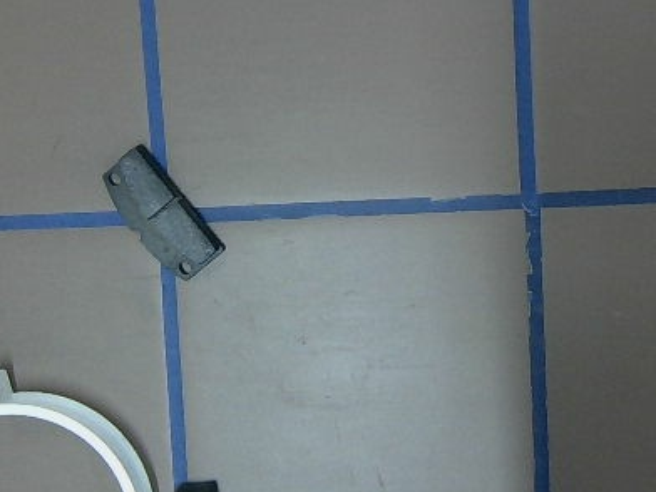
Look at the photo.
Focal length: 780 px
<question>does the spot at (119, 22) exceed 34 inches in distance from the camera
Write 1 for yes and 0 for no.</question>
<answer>0</answer>
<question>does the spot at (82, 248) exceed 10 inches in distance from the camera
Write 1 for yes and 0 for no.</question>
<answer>1</answer>
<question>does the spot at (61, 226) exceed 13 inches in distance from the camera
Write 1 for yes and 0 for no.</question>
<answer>1</answer>
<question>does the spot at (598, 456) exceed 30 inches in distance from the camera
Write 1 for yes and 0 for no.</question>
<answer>0</answer>
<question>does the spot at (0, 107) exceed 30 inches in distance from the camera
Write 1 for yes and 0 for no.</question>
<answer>0</answer>
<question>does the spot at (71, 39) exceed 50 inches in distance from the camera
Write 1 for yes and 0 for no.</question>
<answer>0</answer>
